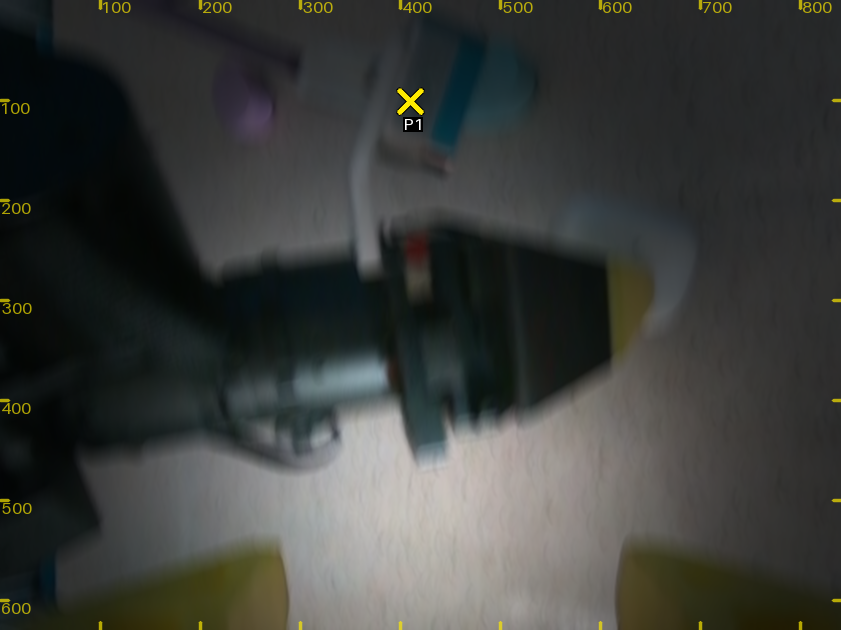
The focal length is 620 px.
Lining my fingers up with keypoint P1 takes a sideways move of 11 millimetres left.
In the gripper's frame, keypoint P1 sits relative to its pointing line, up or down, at 56 millimetres up.
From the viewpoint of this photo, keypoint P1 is 178 millimetres away.
